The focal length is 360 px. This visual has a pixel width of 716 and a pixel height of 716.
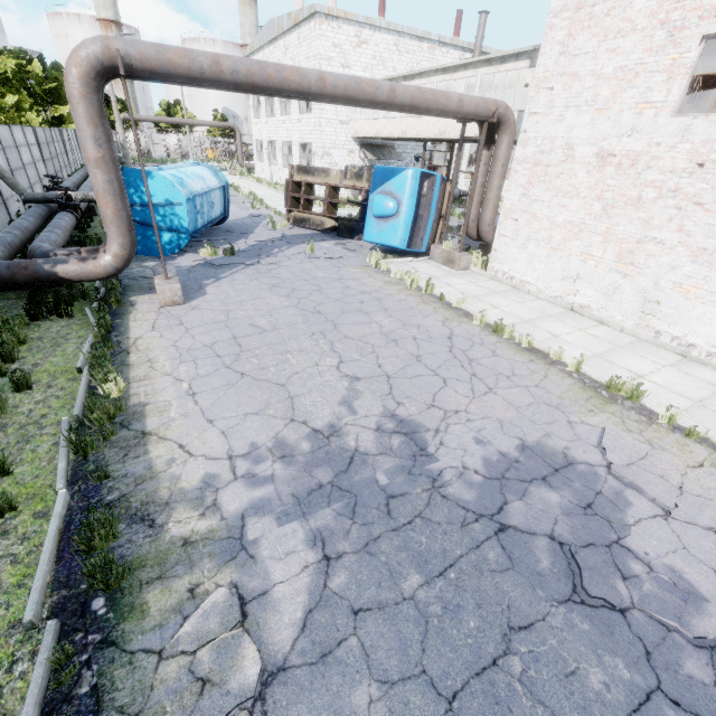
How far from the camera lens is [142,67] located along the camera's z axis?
7.09 m

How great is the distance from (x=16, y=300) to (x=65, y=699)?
9801mm

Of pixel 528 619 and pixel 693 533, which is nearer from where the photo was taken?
pixel 528 619

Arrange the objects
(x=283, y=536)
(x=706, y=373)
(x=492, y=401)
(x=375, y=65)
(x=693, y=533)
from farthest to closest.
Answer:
(x=375, y=65) → (x=706, y=373) → (x=492, y=401) → (x=693, y=533) → (x=283, y=536)

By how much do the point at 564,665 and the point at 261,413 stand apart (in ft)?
15.4

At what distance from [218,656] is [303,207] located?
1809 cm

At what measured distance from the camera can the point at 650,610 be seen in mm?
3574

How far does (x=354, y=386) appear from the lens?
6.64 m

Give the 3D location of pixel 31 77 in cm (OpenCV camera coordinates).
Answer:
(-3194, -2745, 3506)

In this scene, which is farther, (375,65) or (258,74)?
(375,65)

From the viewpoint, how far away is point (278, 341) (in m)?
7.95

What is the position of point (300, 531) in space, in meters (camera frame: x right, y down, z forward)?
(-0.66, 1.99, 4.09)

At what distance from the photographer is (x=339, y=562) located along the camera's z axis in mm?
3824

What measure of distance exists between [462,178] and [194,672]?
125ft

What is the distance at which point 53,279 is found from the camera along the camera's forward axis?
795cm

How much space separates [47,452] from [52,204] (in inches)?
565

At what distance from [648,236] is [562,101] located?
4.52 meters

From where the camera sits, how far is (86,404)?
525 centimetres

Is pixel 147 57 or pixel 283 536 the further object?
pixel 147 57

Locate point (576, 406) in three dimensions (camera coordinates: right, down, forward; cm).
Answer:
(397, 88, 650)

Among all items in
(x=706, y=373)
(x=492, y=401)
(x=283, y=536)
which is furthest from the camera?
(x=706, y=373)

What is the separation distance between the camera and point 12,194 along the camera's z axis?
54.5ft

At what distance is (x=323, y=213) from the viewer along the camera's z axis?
56.9 feet
